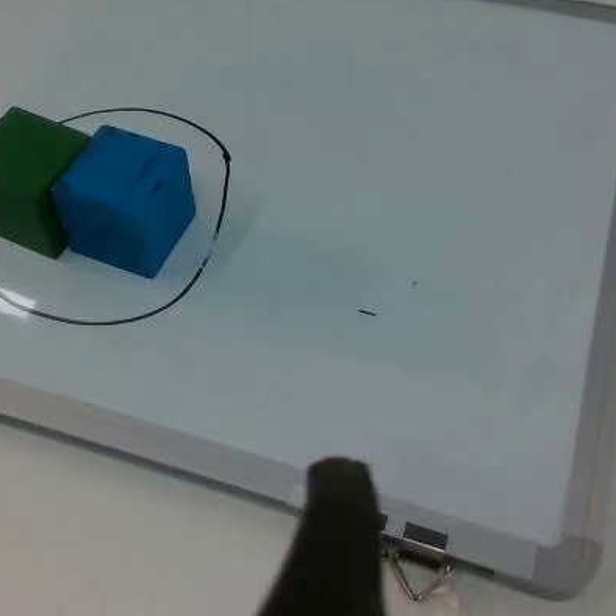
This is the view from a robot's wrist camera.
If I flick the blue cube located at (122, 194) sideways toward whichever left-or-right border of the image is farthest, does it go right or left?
Right
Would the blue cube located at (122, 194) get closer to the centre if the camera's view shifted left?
Yes
